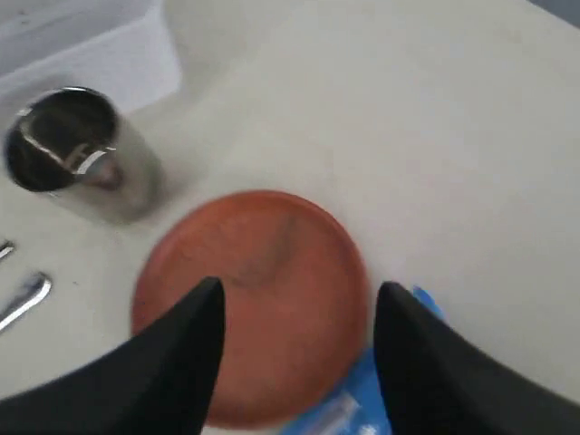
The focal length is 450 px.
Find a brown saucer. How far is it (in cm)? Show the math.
Location: (288, 266)
Edge pixels: (185, 217), (329, 389)
Size in the image = √((329 − 185)² + (389 − 217)²) = 224 px
True size ≈ 13.8 cm
Distance from the camera = focal length × true size ÷ size in the image = 450 × 13.8 ÷ 224 = 27.7 cm
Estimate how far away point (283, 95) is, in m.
0.337
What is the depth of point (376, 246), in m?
0.298
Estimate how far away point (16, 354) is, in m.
0.297
